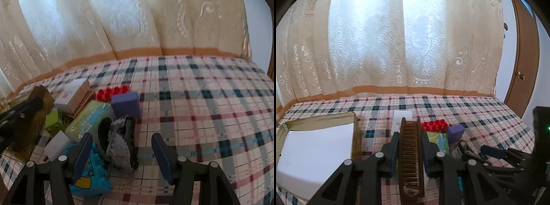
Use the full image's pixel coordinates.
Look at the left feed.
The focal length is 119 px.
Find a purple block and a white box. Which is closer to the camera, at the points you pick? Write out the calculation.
Purple block: pixel (125, 106), depth ≈ 16.8 cm
White box: pixel (72, 97), depth ≈ 20.0 cm
Comparison: 16.8 < 20.0
Closer to the camera: purple block
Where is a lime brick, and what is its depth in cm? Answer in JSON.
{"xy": [53, 123], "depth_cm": 17.7}
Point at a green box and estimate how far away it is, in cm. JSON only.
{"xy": [91, 119], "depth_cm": 17.0}
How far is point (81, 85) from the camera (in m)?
0.221
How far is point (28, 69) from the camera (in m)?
0.453
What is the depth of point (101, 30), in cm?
30.1
